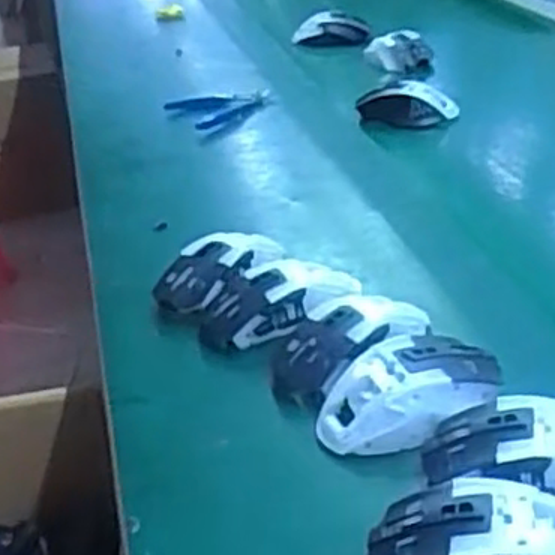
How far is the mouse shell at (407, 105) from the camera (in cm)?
101.2
